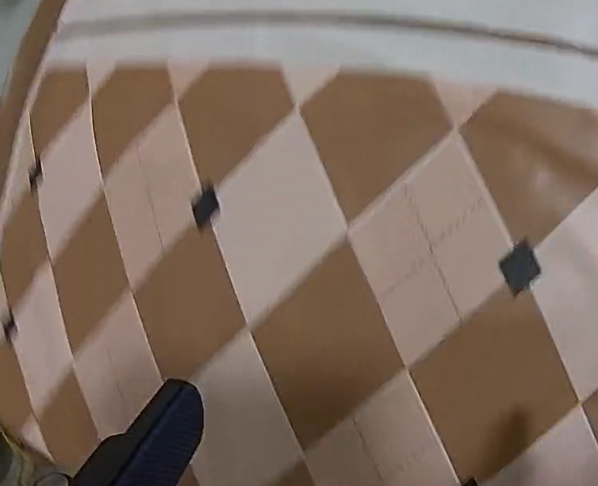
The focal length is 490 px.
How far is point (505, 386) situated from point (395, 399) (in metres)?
0.037

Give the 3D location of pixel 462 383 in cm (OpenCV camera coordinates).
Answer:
(5.3, 4.7, 14.9)

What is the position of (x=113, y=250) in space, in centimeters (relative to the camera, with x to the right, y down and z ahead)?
(-8.4, 0.4, 20.9)

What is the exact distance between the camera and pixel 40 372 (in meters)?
0.222

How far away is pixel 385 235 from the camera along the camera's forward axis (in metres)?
0.164

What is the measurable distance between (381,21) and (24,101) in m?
0.213

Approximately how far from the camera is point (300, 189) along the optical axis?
0.582 ft

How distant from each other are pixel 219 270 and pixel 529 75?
5.34 inches

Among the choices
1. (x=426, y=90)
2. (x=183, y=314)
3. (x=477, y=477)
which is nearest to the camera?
(x=477, y=477)

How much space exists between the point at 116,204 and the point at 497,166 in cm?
16.1

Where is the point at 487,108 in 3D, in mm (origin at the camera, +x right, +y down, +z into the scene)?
(64, -47, 155)

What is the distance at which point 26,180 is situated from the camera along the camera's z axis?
0.790 ft

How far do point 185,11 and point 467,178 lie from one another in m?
0.154

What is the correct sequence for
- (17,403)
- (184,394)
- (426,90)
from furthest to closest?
(17,403) → (426,90) → (184,394)

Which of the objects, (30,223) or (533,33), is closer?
(533,33)

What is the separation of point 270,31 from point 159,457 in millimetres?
165

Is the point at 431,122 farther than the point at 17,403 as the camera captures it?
No

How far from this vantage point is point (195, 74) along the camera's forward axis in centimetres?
20.3

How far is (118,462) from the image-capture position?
83 millimetres

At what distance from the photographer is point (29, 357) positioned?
22.6cm

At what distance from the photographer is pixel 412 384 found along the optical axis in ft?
0.509

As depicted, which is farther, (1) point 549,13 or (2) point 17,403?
(2) point 17,403

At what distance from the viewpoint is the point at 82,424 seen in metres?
0.208
